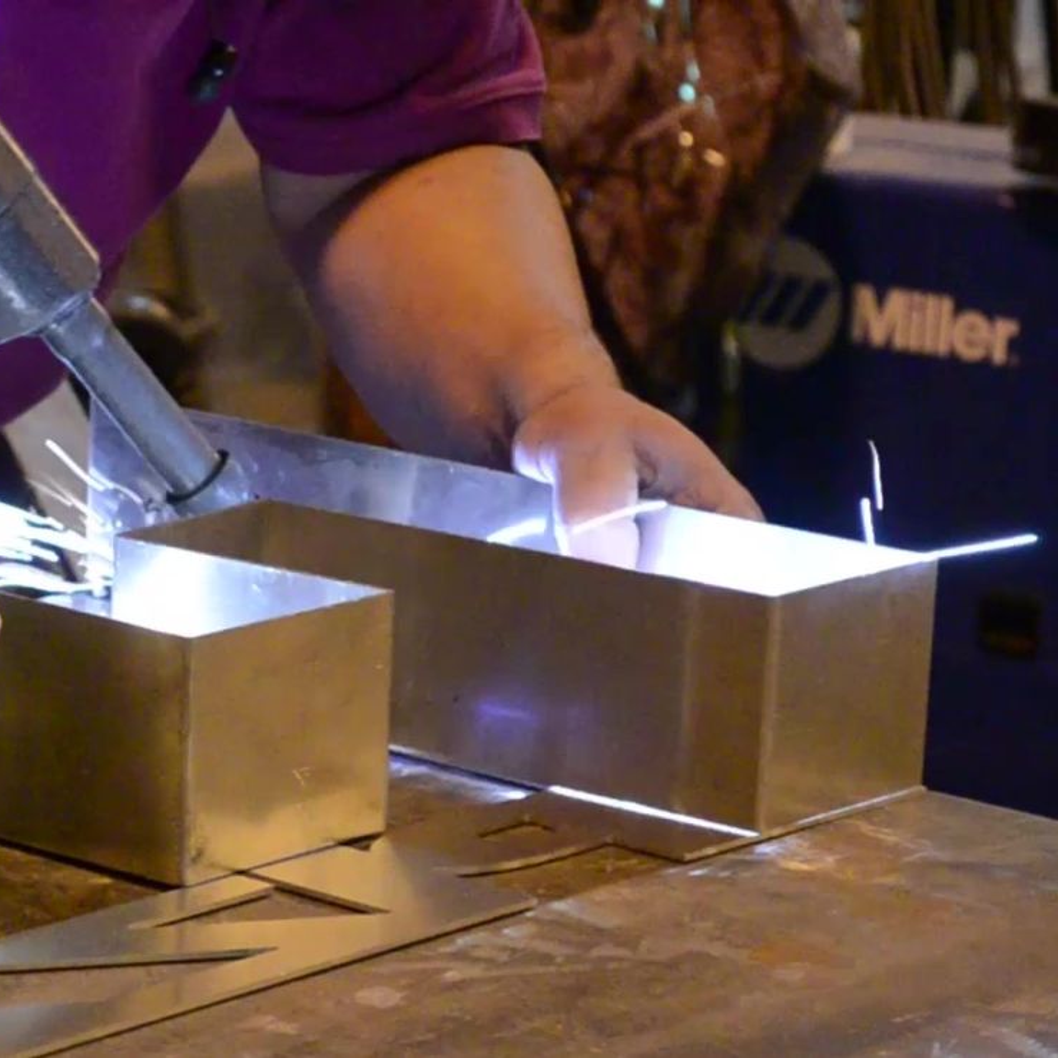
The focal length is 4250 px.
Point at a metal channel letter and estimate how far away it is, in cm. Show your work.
Position in the image: (596, 642)
Edges: (100, 470), (918, 732)
Apparent span = sqrt((918 - 100)^2 + (732 - 470)^2) = 859 px
Real span ≈ 35.2 cm
Distance = focal length * real span / apparent span = 4250 * 35.2 / 859 = 174.2 cm
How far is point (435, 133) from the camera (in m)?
2.10
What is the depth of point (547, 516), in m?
1.82
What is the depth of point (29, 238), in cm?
162.1
